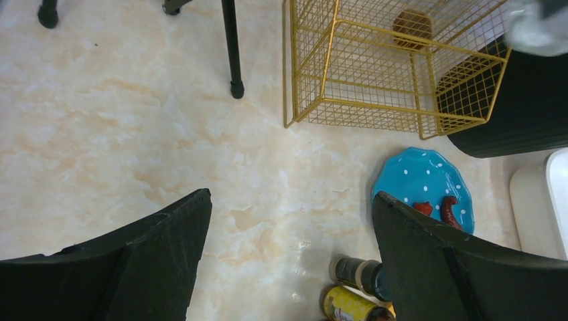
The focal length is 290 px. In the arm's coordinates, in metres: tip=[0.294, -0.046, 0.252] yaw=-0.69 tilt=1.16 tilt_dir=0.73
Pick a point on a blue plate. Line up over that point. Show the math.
Blue plate: at (418, 177)
Spot straight below the gripper: (225, 221)
Gap right in the picture ≈ 0.307 m
Gap up in the picture ≈ 0.078 m
Picture right, in the arm's axes = (cos(yaw), sin(yaw)) = (cos(-0.69), sin(-0.69)) = (0.771, -0.637)
Picture up, in the arm's axes = (-sin(yaw), cos(yaw)) = (0.637, 0.771)
Move = gap right * picture right + gap up * picture up = 0.307 * (0.771, -0.637) + 0.078 * (0.637, 0.771) = (0.286, -0.135) m
Target = tip + move = (0.294, -0.046) + (0.286, -0.135) = (0.580, -0.181) m
Length of the move = sqrt(0.286^2 + (-0.135)^2) = 0.316 m
Already lined up (within 0.02 m)? 0.316 >= 0.02, so no
